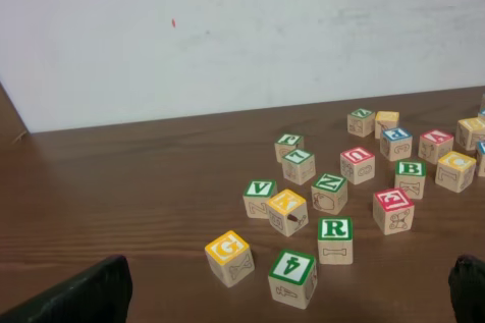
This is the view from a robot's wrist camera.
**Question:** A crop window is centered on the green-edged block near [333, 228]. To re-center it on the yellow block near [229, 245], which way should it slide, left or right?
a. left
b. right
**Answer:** a

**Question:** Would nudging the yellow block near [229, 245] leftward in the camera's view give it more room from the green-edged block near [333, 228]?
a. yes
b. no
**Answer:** a

